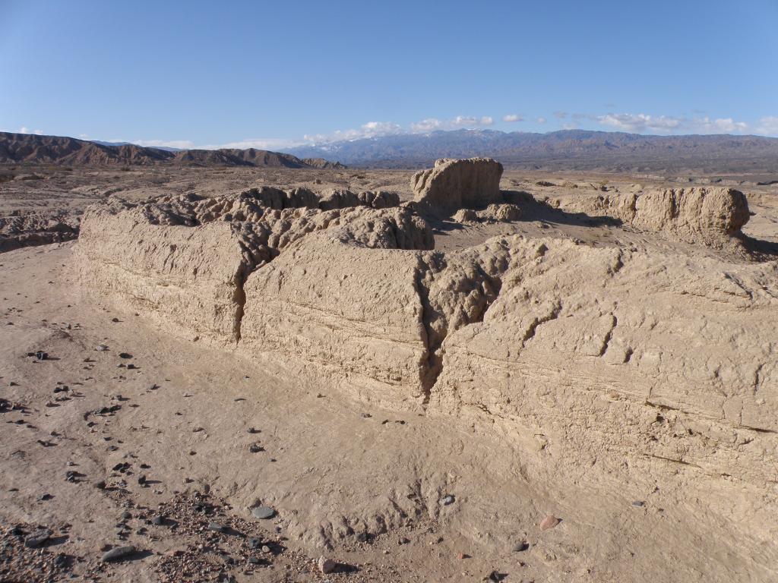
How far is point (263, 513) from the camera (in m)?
3.875
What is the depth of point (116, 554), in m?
3.352
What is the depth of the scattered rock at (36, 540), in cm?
343.4
